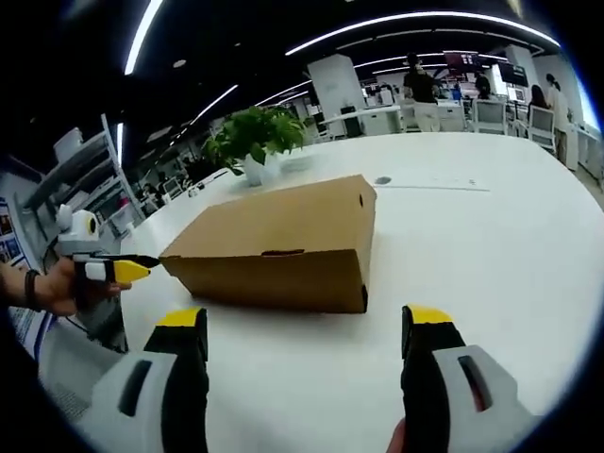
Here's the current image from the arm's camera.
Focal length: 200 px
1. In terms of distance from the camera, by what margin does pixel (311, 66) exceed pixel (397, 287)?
around 4.202 m
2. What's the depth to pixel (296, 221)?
around 0.193 m
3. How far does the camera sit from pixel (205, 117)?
around 4.960 m
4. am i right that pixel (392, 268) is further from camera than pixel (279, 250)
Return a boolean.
true
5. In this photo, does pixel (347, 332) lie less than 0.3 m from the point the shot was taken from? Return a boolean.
true
